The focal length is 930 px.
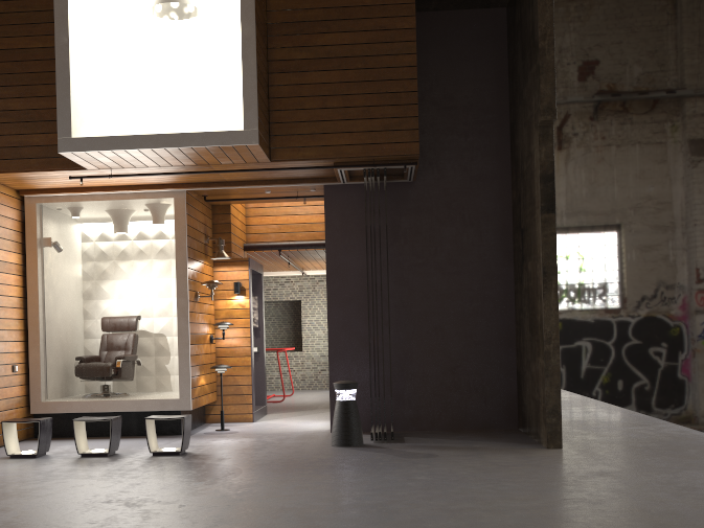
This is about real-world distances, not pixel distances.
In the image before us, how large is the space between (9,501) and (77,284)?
6.35 meters

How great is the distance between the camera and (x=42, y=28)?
33.6ft

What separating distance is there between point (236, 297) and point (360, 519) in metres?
7.42

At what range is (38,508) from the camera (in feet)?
21.0

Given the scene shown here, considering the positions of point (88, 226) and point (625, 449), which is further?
point (88, 226)

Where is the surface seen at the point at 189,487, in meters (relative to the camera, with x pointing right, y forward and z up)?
(-1.28, 7.20, -1.77)

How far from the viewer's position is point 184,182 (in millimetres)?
11116

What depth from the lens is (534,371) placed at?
9.84 metres

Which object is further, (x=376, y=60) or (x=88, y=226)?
(x=88, y=226)

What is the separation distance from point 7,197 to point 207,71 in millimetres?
2805

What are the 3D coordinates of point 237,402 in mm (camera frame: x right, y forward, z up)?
(-1596, 12828, -1932)

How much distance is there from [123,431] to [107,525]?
5.72 m

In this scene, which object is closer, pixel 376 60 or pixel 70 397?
pixel 376 60

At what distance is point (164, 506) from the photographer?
6387 millimetres

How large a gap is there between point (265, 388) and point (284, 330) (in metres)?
7.54

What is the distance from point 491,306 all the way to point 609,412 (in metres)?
3.08

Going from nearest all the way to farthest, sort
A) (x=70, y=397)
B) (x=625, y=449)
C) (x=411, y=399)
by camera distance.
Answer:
(x=625, y=449), (x=411, y=399), (x=70, y=397)

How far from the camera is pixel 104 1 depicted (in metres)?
10.5

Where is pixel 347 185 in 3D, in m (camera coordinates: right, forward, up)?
(-0.05, 11.41, 0.95)

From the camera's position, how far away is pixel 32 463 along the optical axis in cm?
889

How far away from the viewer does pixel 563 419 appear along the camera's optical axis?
1212 cm

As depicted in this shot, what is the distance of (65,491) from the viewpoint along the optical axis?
713 cm

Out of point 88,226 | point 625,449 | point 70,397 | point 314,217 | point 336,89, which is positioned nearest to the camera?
point 625,449
